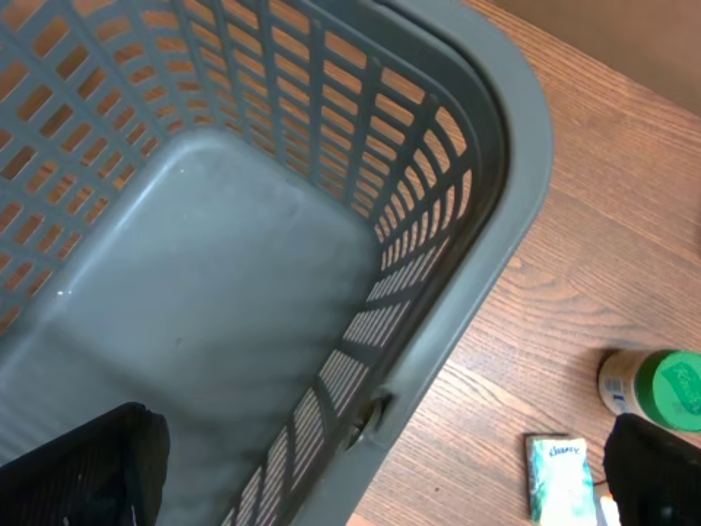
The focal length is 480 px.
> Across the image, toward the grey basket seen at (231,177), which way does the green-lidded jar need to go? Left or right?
Left.
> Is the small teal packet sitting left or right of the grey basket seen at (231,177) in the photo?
Right.
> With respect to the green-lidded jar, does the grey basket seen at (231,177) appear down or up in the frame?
Up.
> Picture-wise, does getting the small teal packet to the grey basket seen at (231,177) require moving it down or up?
Up.
